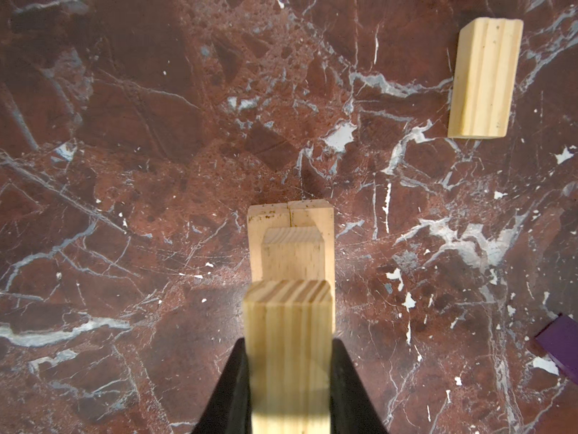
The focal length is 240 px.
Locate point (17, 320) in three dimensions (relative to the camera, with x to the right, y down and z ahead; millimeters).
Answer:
(-191, 68, 179)

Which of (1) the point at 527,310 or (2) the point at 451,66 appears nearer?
(2) the point at 451,66

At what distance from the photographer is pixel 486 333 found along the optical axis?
0.19 meters

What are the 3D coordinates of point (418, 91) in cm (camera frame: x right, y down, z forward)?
(8.4, -7.5, 15.3)

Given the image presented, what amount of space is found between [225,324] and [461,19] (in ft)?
0.81

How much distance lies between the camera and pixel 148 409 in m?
0.20

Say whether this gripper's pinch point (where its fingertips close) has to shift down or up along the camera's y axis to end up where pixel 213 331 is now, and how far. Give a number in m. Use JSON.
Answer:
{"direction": "down", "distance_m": 0.028}

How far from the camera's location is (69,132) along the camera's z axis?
0.16 meters

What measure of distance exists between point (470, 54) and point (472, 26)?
0.01 meters

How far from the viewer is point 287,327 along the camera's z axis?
0.258ft

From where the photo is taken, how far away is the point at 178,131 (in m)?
0.16

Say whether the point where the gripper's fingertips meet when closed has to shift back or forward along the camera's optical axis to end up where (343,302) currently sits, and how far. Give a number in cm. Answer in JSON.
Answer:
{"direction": "forward", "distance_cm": 8.6}

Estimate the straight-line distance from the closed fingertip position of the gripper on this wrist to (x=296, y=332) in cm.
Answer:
2.2

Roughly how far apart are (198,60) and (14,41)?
10.4 cm

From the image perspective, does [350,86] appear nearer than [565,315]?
Yes

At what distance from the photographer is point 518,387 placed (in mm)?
196

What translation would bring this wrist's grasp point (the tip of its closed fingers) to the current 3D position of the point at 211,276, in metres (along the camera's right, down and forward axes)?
(-0.057, -0.011, 0.081)

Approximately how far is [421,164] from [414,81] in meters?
0.05

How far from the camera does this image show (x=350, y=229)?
169 millimetres

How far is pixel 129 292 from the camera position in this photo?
17.6cm

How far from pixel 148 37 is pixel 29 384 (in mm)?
246

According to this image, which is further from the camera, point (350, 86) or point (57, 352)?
point (57, 352)

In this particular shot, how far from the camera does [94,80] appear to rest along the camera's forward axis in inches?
5.93

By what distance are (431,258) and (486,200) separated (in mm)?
53

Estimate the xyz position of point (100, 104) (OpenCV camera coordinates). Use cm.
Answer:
(-11.5, -6.4, 15.3)
